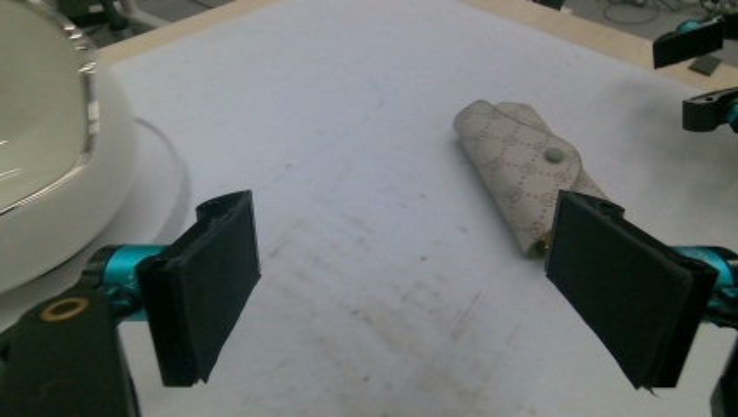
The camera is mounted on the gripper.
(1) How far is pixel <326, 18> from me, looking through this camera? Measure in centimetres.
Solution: The camera is 38.1cm from pixel <326, 18>.
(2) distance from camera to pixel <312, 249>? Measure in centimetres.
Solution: That's 20.4cm.
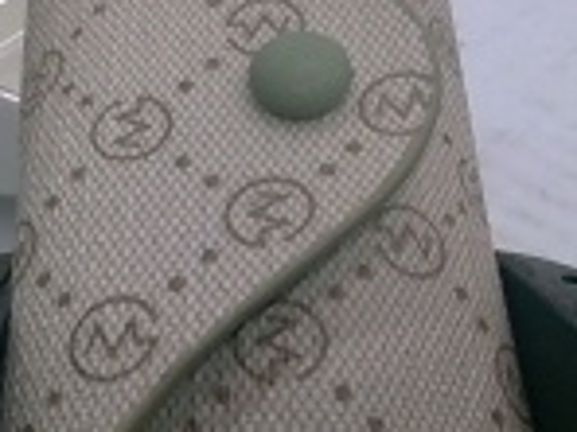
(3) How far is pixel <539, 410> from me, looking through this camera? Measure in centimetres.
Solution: The camera is 9.0cm from pixel <539, 410>.
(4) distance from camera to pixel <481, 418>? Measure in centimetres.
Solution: That's 8.2cm.
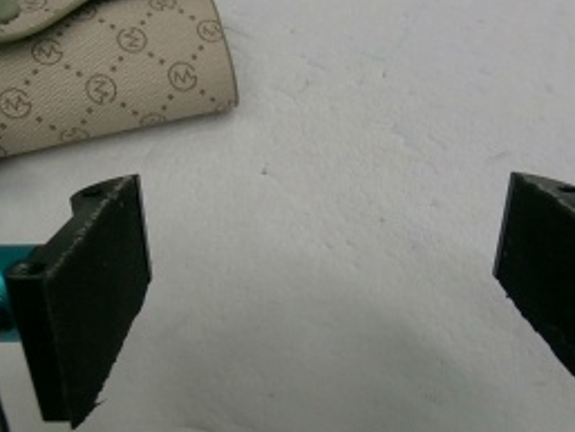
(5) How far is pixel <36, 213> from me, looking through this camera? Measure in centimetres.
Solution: The camera is 14.2cm from pixel <36, 213>.
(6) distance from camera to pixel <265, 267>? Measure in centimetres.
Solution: That's 13.4cm.
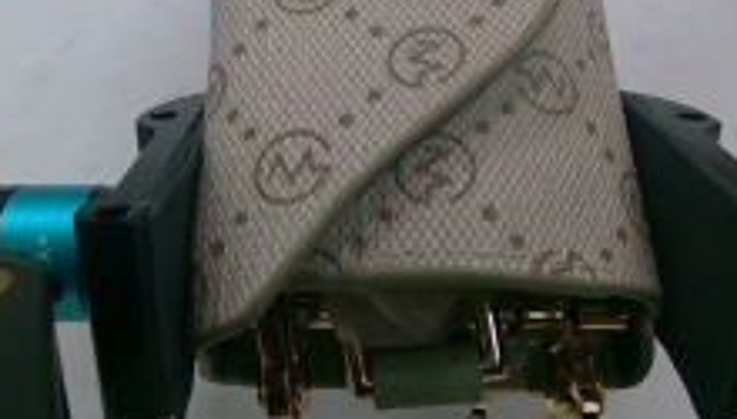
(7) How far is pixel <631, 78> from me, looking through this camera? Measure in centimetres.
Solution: The camera is 16.3cm from pixel <631, 78>.
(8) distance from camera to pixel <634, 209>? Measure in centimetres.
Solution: That's 7.8cm.
